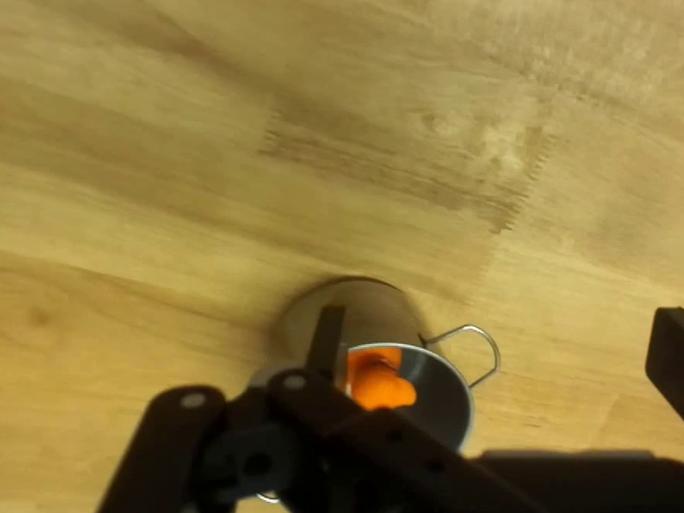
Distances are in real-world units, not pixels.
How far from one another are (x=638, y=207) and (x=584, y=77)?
0.271ft

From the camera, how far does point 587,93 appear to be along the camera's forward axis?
26.9cm

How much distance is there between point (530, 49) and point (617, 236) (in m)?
0.119

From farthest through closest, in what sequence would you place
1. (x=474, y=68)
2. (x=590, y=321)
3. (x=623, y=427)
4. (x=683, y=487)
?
(x=623, y=427)
(x=590, y=321)
(x=474, y=68)
(x=683, y=487)

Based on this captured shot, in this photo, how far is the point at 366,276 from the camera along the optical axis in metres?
0.300

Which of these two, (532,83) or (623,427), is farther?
(623,427)

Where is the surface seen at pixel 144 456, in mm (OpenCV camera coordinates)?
(-32, 33, 95)

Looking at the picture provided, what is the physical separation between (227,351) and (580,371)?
0.216m

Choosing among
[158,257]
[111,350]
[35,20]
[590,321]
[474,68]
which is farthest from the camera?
[590,321]

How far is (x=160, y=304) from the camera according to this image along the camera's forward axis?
0.966 feet

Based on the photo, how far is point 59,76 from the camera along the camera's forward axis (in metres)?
0.242

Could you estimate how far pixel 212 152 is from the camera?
263 millimetres

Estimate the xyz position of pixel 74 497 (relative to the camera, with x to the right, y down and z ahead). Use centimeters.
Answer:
(-15.5, 14.1, 34.4)

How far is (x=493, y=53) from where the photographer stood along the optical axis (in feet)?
0.840

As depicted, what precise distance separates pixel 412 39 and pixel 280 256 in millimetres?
120

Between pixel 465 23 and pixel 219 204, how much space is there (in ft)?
0.458

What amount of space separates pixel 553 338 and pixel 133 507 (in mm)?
296

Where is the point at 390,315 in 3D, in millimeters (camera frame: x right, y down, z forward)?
(23, 28, 264)

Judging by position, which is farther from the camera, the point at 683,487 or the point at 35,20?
the point at 35,20

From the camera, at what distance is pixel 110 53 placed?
241 mm

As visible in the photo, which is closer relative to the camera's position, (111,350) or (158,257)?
(158,257)

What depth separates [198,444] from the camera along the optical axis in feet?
0.321

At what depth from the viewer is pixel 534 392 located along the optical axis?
35.1cm
